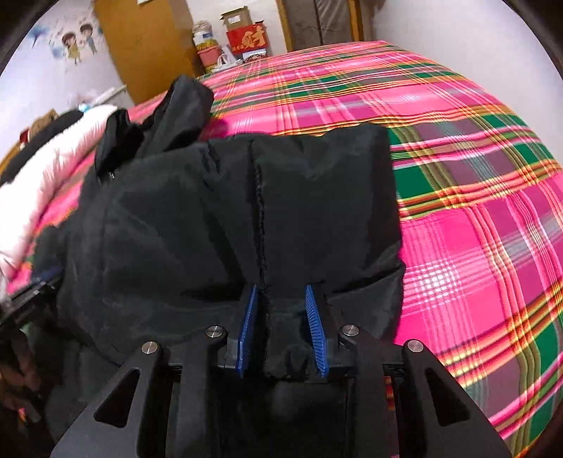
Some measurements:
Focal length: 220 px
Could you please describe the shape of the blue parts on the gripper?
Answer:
They are thin, narrow strips that taper toward the tips.
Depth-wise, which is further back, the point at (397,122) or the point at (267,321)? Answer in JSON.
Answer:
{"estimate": "point at (397,122)"}
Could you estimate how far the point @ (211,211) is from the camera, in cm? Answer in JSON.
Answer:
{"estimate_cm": 13.4}
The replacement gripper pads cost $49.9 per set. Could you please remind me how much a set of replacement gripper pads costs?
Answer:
A set of replacement gripper pads costs $49.9.
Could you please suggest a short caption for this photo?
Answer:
Black fabric item on bright plaid cloth
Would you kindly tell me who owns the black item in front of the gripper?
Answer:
Sorry, the photo can't tell me that.
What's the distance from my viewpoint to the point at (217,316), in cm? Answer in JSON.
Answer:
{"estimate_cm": 12.1}
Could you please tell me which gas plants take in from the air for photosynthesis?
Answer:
Carbon dioxide
